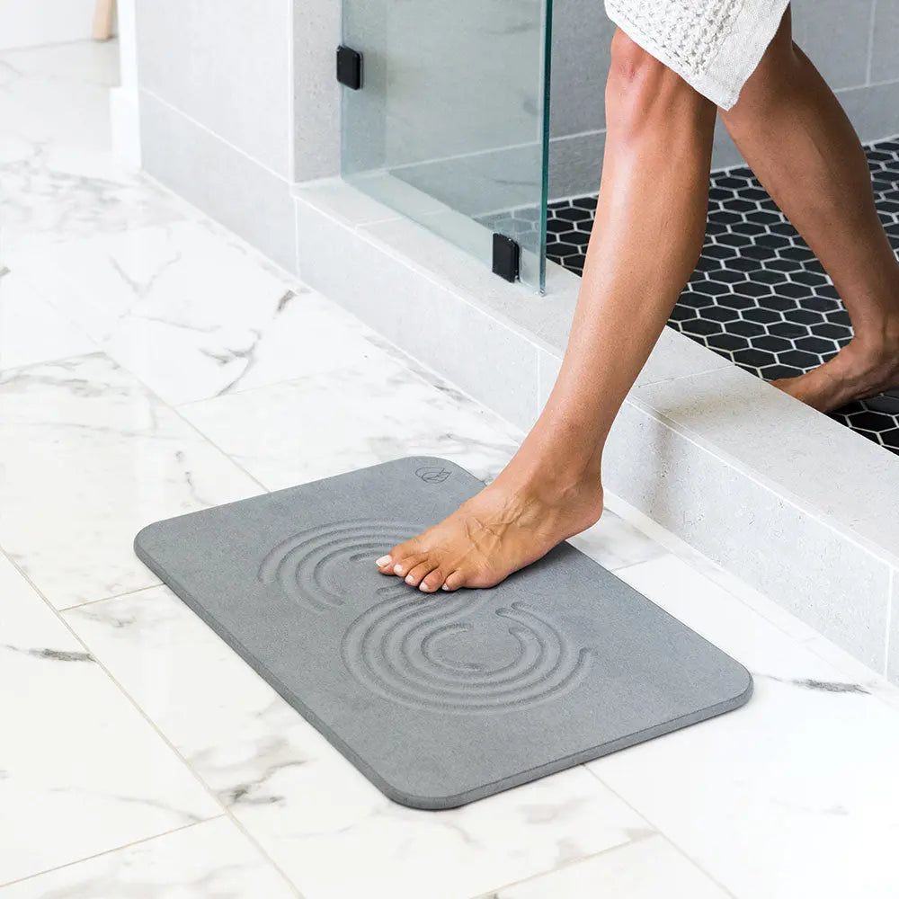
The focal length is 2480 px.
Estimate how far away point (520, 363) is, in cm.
294.7
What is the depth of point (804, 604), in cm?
257.3
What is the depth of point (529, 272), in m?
3.047
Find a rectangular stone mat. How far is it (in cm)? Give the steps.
Position in the image: (440, 645)
Edges: (138, 541), (741, 703)
Apparent size = √((741 − 138)² + (703 − 541)²) = 624 px
Actual size ≈ 63.0 cm
Distance from the camera = focal length × actual size / apparent size = 2480 × 63.0 / 624 = 250.4 cm
